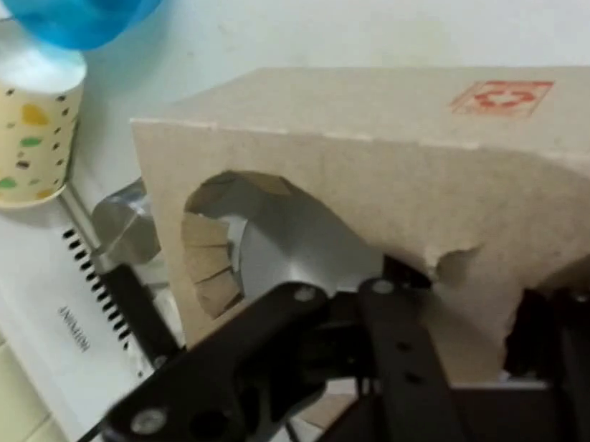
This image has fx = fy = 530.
estimated 3D distance, the point at (x=319, y=27) to the point at (x=239, y=30) (centimeters): 5.2
sensor-to-point at (x=319, y=27) distance (centimeters): 30.5
distance camera to the point at (x=451, y=59) (centimeters): 28.6
point-to-point distance the patterned cup seen at (x=12, y=125)–the point at (x=396, y=1) (centimeters): 23.4
closer to viewer the point at (x=13, y=320) vs the patterned cup seen at (x=12, y=125): patterned cup seen at (x=12, y=125)
distance from camera to the point at (x=396, y=1) (centimeters): 28.4
